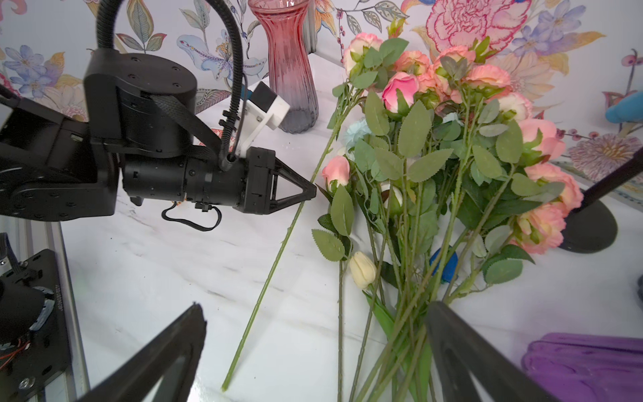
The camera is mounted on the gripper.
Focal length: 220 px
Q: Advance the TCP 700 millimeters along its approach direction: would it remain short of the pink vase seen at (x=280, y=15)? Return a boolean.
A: false
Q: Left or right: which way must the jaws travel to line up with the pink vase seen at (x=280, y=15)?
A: left
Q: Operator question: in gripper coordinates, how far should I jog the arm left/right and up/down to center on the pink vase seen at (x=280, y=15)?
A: 54 millimeters left / 159 millimeters up
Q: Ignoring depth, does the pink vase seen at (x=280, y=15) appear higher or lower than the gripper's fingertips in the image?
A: higher
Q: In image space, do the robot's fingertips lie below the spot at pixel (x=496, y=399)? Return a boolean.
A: false
